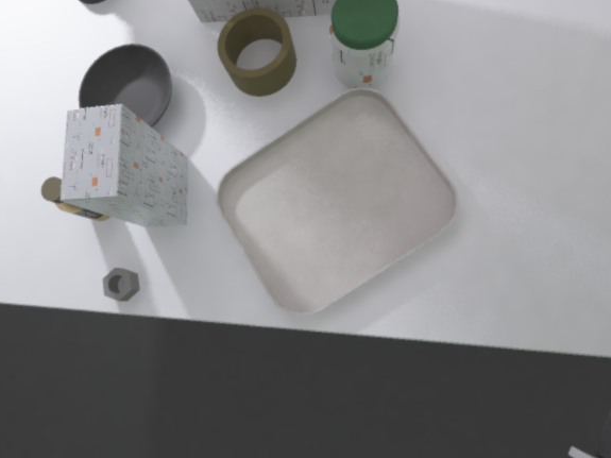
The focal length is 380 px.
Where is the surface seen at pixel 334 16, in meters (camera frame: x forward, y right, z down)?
(0.423, 0.031, -0.231)

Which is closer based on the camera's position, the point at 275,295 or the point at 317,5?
the point at 275,295

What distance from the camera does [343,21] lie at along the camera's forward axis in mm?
420

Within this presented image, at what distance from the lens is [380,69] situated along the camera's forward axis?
46.6 centimetres

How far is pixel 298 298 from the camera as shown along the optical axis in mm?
472

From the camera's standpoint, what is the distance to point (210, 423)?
3.490 feet

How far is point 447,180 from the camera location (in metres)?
0.456

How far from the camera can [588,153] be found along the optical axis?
45.8 cm

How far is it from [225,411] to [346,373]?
360 millimetres

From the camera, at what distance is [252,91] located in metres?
0.518

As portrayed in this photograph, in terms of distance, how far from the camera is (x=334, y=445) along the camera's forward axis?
1.012 meters

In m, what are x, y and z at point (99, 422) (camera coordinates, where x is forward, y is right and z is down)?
(1.107, -0.611, 0.573)

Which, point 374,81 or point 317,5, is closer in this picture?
point 374,81

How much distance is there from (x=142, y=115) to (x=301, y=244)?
29.7cm

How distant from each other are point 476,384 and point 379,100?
0.827 m

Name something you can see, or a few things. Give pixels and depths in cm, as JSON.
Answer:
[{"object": "nut", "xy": [113, 284], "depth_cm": 50.0}, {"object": "jar", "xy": [363, 35], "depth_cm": 41.4}, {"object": "bowl", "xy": [129, 82], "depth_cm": 55.6}]

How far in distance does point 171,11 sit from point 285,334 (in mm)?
815
